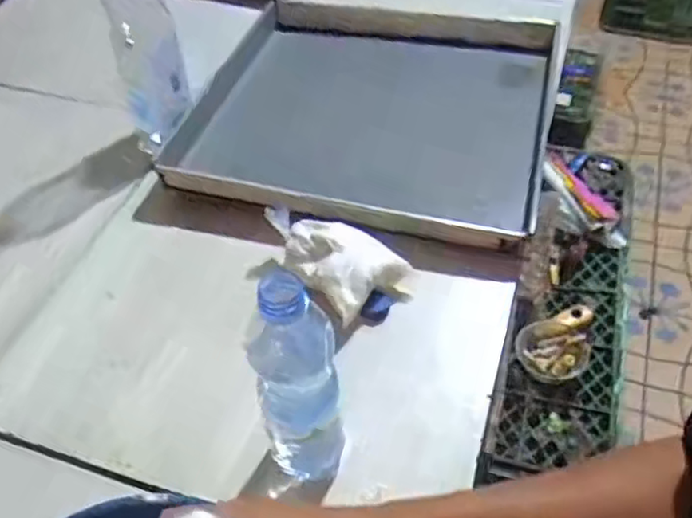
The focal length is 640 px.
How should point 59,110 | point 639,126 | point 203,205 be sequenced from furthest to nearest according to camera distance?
point 639,126 > point 59,110 > point 203,205

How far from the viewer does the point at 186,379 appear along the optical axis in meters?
0.685

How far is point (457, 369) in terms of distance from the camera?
701mm

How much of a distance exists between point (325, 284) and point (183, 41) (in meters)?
0.998

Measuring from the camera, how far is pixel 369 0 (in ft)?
4.128

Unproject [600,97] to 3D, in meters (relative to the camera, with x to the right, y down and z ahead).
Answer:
(0.915, -0.581, 2.306)

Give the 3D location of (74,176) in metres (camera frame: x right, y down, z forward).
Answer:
(-0.358, -0.109, 0.840)

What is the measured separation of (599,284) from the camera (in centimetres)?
92.3

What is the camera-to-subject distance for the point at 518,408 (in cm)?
78.9

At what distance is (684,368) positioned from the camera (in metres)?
1.651

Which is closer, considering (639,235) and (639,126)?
(639,235)

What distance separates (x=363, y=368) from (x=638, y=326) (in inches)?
51.66

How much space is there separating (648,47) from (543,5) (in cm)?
166.8

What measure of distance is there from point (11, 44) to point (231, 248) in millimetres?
614

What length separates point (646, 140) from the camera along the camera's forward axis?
2342 millimetres

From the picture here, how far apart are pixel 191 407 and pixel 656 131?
2.208 m

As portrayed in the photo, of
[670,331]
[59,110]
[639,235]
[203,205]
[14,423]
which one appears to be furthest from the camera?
[639,235]

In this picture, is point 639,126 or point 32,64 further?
point 639,126

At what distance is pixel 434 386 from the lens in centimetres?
70.1

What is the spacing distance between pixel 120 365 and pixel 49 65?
65.3 cm

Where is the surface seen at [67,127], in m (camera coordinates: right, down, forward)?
(-0.451, -0.214, 1.032)

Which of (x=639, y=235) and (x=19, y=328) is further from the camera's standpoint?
(x=639, y=235)

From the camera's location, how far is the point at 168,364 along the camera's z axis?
693mm
